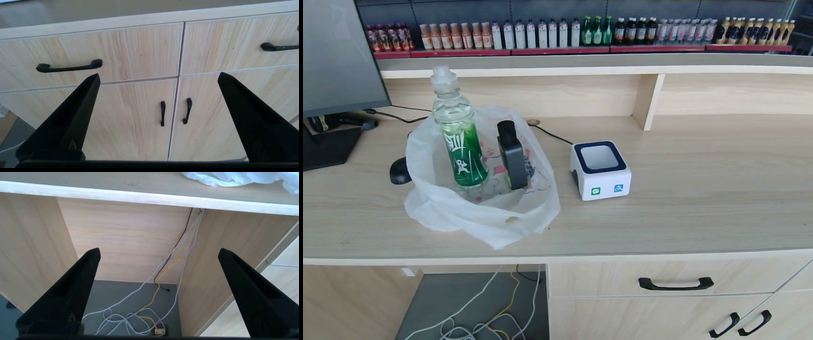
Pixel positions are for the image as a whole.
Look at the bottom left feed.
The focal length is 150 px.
The distance between the lens and the spot at pixel x=116, y=329 is 1071 millimeters.
The scene depth at the spot at pixel x=122, y=258 is 1102 millimeters.
Checking the spot at pixel x=246, y=220 against the spot at pixel x=37, y=282, the farther from the camera turns out to be the spot at pixel x=37, y=282.
The distance separating the spot at pixel x=246, y=220 and the spot at pixel x=37, y=282 is roughly 855 millimeters.
When the spot at pixel x=247, y=205 and the spot at pixel x=90, y=263 are compared by camera distance, the farther is the spot at pixel x=247, y=205.
